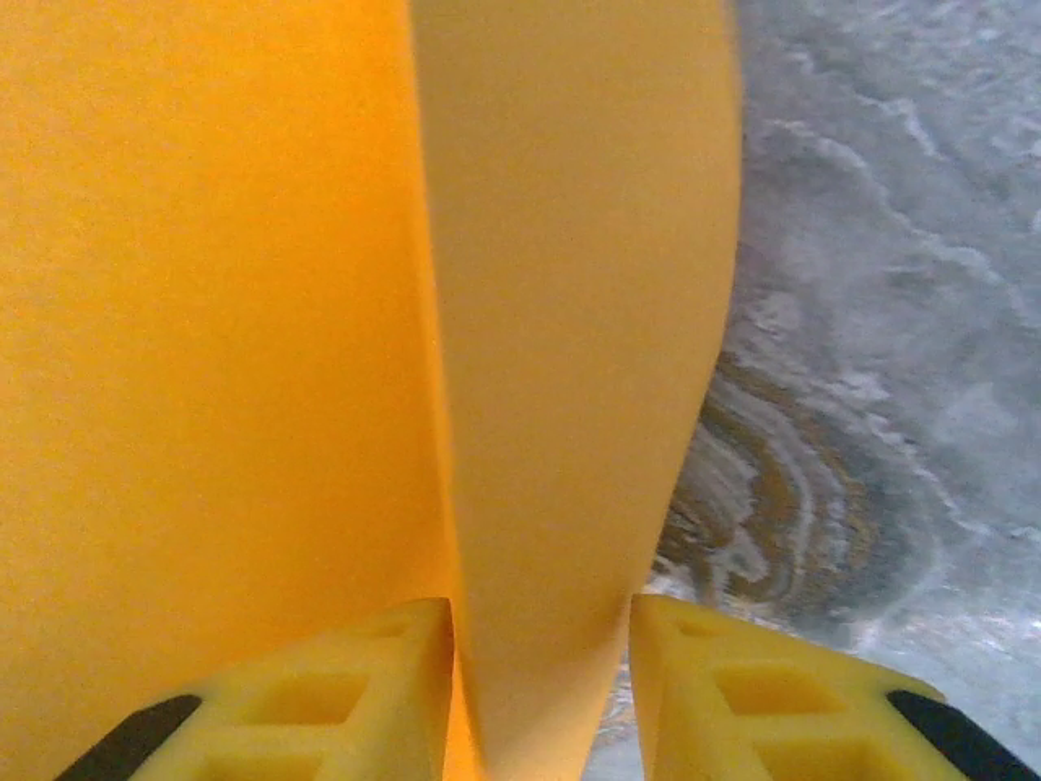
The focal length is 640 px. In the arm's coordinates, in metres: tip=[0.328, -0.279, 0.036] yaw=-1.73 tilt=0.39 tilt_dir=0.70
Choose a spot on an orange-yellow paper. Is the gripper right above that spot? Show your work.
Orange-yellow paper: at (345, 357)
Where the gripper would land: (547, 614)
Offset right in the image ≈ -0.037 m
Offset up in the image ≈ 0.038 m
Image right, in the arm's axes = (cos(yaw), sin(yaw)) = (cos(-1.73), sin(-1.73)) = (-0.159, -0.987)
Image up, in the arm's axes = (-sin(yaw), cos(yaw)) = (0.987, -0.159)
Move = offset right × image right + offset up × image up = -0.037 × (-0.159, -0.987) + 0.038 × (0.987, -0.159) = (0.043, 0.030) m
New position = tip + move = (0.328, -0.279) + (0.043, 0.030) = (0.371, -0.249) m
Distance to move = √(0.043² + 0.030²) = 0.052 m
Lined up (within 0.02 m)? 0.052 ≥ 0.02, so no
